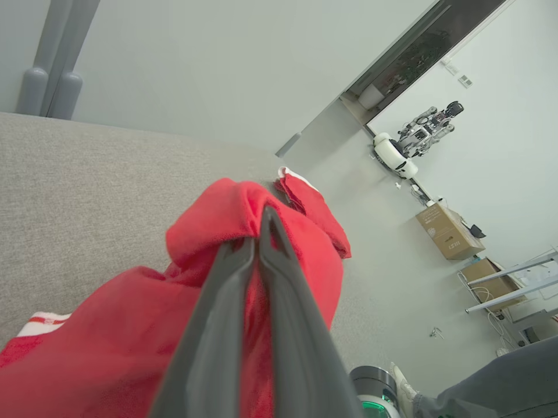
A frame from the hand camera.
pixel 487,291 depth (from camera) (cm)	253
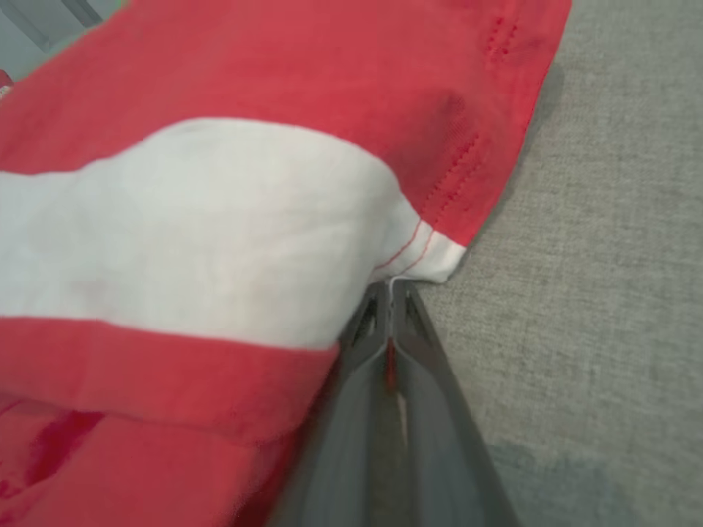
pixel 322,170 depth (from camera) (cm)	7
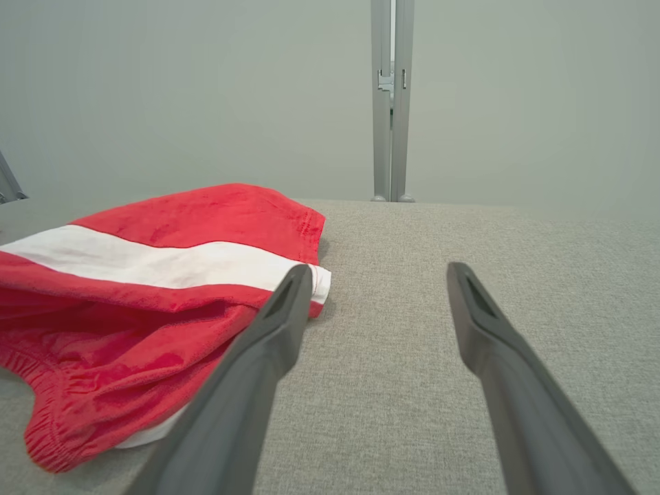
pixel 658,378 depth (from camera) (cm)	20
